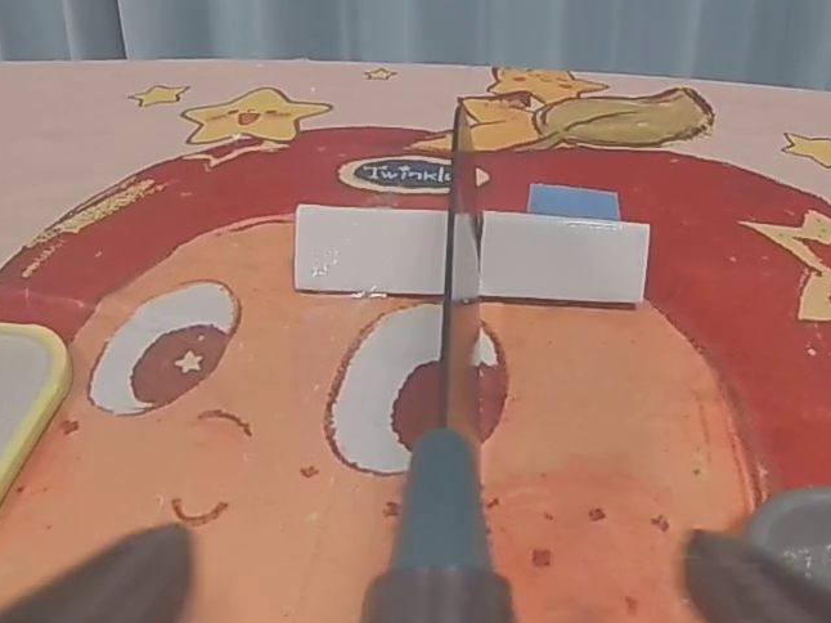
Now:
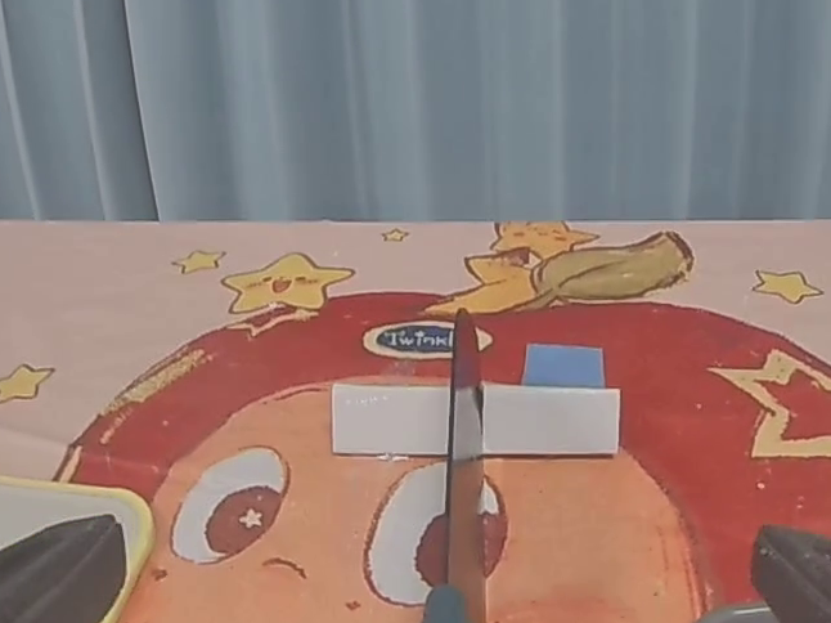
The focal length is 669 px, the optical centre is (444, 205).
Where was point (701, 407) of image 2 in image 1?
[735, 260]
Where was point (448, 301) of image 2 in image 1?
[438, 138]
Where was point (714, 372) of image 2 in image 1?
[747, 226]
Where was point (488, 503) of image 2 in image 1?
[484, 354]
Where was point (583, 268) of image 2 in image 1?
[592, 114]
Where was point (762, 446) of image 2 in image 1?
[809, 308]
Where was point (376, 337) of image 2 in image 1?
[353, 171]
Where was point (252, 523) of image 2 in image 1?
[190, 367]
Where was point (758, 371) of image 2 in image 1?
[797, 229]
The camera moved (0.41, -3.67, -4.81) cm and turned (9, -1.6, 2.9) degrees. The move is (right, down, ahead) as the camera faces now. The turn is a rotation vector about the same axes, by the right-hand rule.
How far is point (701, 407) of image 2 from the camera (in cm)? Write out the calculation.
Match in image 1: (735, 260)
Lens distortion: too large to triangulate
Depth by eye ~ 27.7 cm
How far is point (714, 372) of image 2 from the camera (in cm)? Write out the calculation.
Match in image 1: (747, 226)
Lens distortion: too large to triangulate
Depth by eye ~ 30.0 cm
